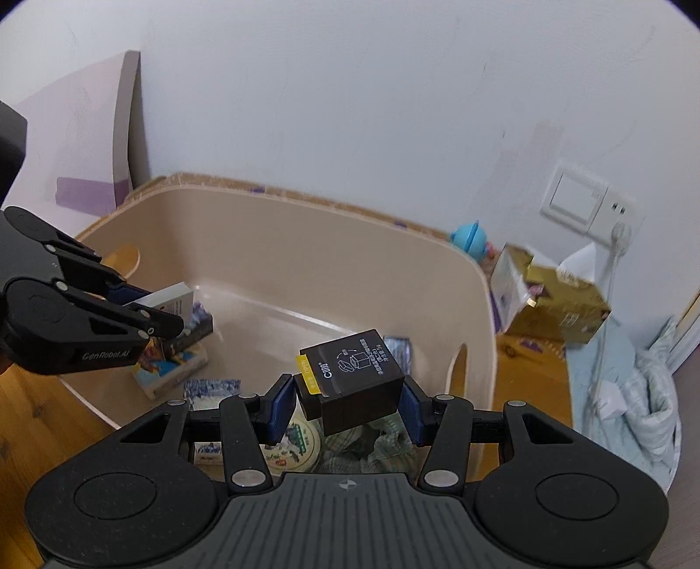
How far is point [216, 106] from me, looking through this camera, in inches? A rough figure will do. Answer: Around 18 inches
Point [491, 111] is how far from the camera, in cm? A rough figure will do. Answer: Around 35 centimeters
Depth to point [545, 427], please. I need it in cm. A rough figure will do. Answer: Around 7 centimeters
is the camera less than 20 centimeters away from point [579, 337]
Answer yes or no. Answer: No
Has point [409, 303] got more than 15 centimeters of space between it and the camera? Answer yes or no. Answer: Yes
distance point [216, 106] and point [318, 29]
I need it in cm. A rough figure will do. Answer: Around 23 centimeters
